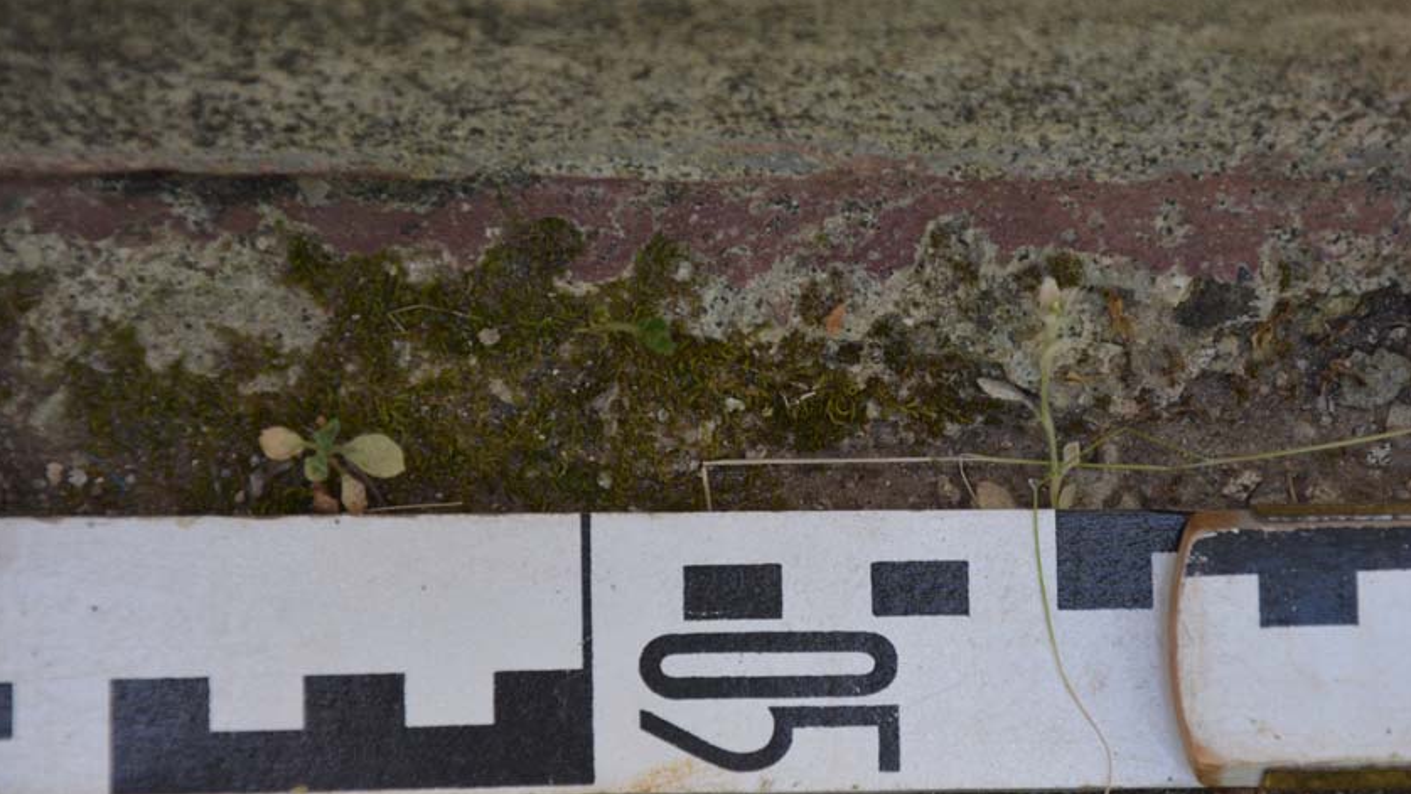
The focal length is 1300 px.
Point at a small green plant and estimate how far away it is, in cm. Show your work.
Pixel: (336, 461)
Opposite edges: (257, 440), (398, 476)
Size in the image = √((398 - 257)² + (476 - 440)²) = 146 px
Actual size ≈ 1.5 cm
Distance = focal length · actual size / size in the image = 1300 · 1.5 / 146 = 13.4 cm
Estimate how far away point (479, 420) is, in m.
0.138
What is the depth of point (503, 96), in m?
0.125
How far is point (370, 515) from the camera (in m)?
0.136
